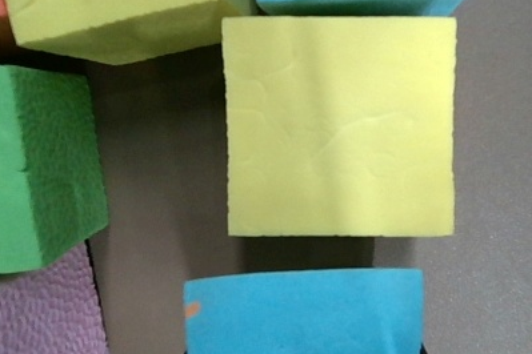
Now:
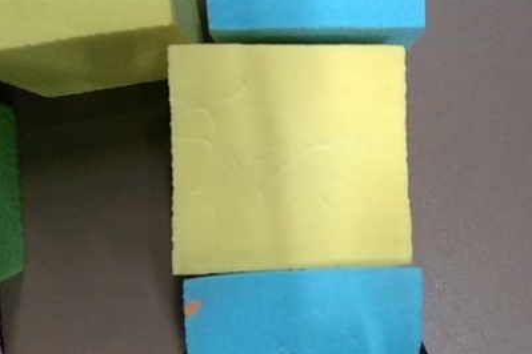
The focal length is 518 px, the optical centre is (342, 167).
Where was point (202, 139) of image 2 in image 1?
[254, 110]
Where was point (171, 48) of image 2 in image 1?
[224, 21]
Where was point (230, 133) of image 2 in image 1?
[280, 104]
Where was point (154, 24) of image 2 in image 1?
out of view
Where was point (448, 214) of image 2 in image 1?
[504, 168]
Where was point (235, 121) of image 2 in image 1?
[285, 92]
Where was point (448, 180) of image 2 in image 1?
[504, 133]
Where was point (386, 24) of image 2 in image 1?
out of view
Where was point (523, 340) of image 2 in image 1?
out of view
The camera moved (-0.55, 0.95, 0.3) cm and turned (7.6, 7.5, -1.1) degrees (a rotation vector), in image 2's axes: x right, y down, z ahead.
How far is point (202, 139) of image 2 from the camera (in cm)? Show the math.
Match in image 1: (254, 110)
Lens distortion: small
Without the rotation = (254, 110) rotated by (-7.6, -7.5, 1.1) degrees = (183, 176)
Shift in y = 176 - 139 = 37 px
Pixels from centre = 176 - 167 = 9 px
Depth = (focal length * move down - pixels from centre * move ahead) / shift = (518 * 0.95 - 9 * 0.3) / 37 = (492.1 - 2.7) / 37 = 489.4 / 37 = 13.2 cm
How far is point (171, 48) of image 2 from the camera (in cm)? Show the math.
Match in image 1: (224, 21)
Lens distortion: small
Without the rotation = (224, 21) rotated by (-7.6, -7.5, 1.1) degrees = (157, 86)
Shift in y = 86 - 48 = 38 px
Pixels from centre = 86 - 167 = -81 px
Depth = (focal length * move down - pixels from centre * move ahead) / shift = (518 * 0.95 - (-81) * 0.3) / 38 = (492.1 - (-24.3)) / 38 = 516.4 / 38 = 13.6 cm
